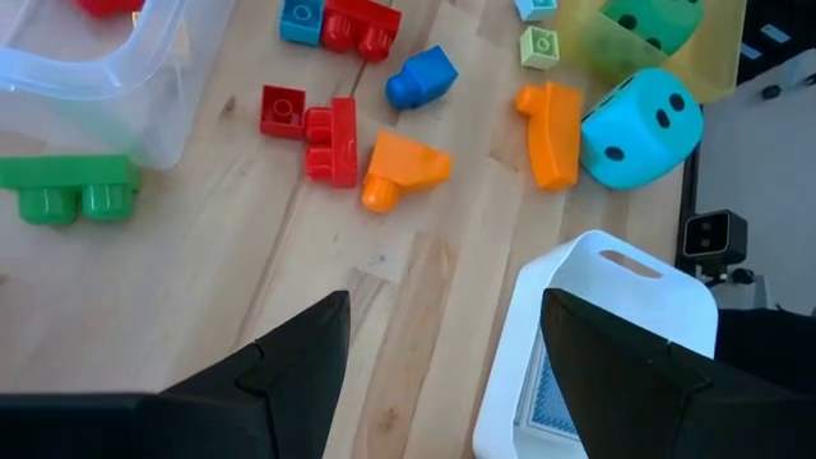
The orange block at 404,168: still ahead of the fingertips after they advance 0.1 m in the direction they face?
Yes
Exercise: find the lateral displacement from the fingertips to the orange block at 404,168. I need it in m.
Looks like 0.016 m left.
